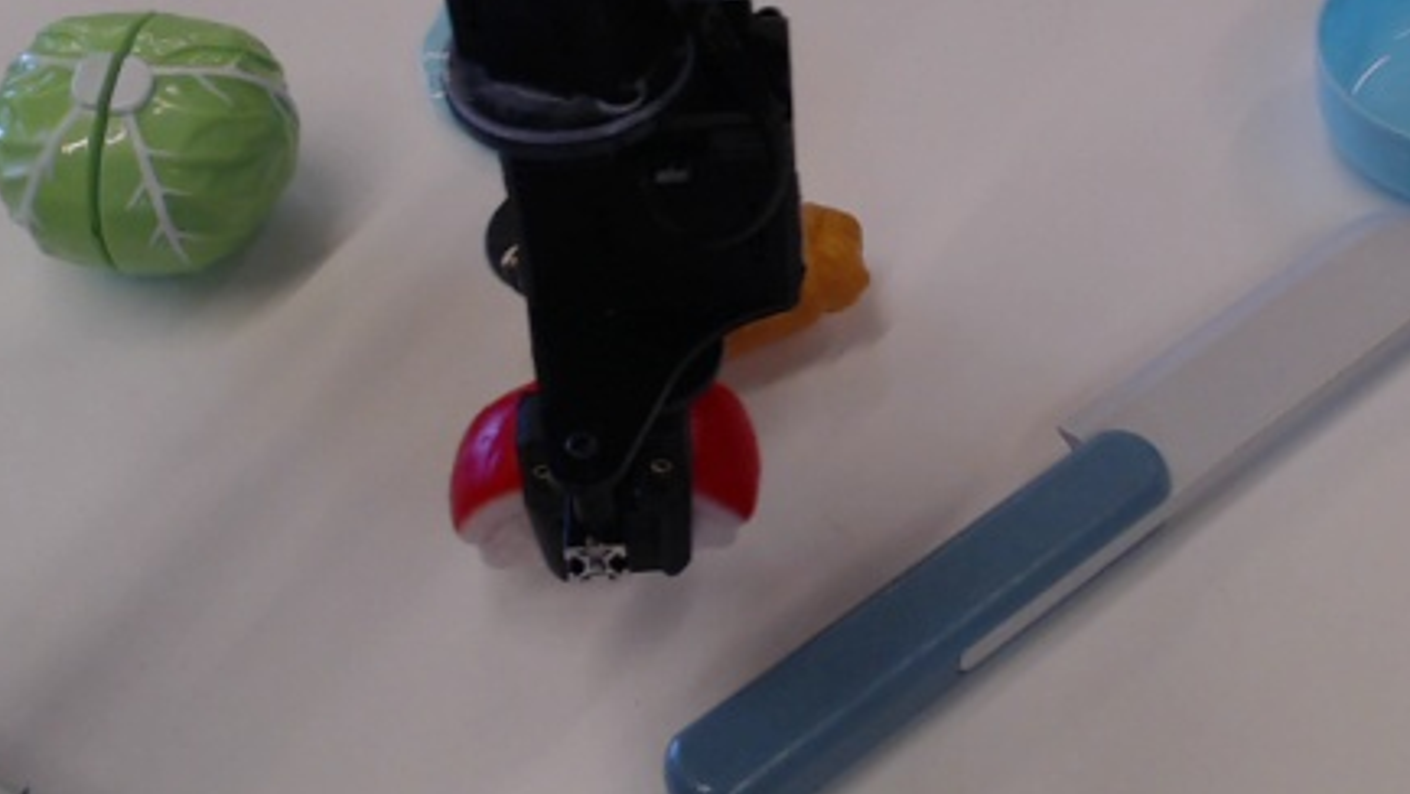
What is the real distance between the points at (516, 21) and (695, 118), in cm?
3.1
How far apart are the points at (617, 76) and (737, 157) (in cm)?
2.4
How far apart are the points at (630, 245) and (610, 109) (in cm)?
3.1
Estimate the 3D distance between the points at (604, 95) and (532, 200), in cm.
2.7
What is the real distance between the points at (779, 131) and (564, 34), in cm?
3.8
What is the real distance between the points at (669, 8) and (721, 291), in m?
0.061
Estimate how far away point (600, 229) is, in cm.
32.5
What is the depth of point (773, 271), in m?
0.334
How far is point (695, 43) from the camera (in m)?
0.320
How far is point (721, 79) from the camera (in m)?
0.314
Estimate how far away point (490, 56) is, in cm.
30.6
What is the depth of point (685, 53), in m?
0.316
